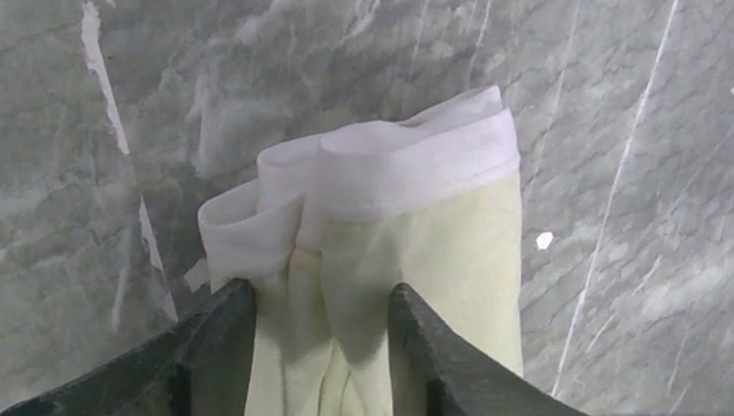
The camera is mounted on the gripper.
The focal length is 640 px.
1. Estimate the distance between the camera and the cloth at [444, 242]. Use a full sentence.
Looking through the camera, the cloth at [444, 242] is about 14.9 cm away.
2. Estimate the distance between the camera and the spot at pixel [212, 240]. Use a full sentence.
Looking through the camera, the spot at pixel [212, 240] is about 13.7 cm away.
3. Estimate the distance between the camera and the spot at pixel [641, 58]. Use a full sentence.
Looking through the camera, the spot at pixel [641, 58] is about 20.5 cm away.
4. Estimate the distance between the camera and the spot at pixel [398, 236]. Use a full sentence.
Looking through the camera, the spot at pixel [398, 236] is about 14.0 cm away.
